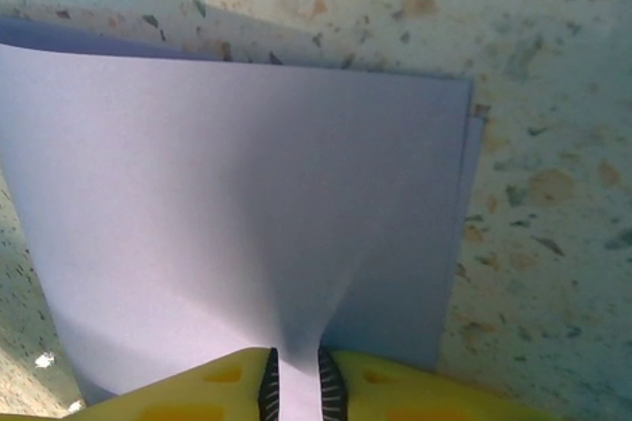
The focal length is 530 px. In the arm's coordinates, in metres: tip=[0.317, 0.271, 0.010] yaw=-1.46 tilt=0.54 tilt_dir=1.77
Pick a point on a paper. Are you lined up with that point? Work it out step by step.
Paper: pixel (214, 208)
Spot straight below the gripper: (307, 366)
Gap right in the picture ≈ -0.017 m
Gap up in the picture ≈ 0.029 m
Picture right, in the arm's axes = (cos(yaw), sin(yaw)) = (cos(-1.46), sin(-1.46)) = (0.111, -0.994)
Picture up, in the arm's axes = (-sin(yaw), cos(yaw)) = (0.994, 0.111)
Move = gap right · picture right + gap up · picture up = -0.017 · (0.111, -0.994) + 0.029 · (0.994, 0.111) = (0.027, 0.020) m
New position = tip + move = (0.317, 0.271) + (0.027, 0.020) = (0.344, 0.291) m
Length of the move = √(0.027² + 0.020²) = 0.034 m
Lined up (within 0.02 m)? 0.034 ≥ 0.02, so no
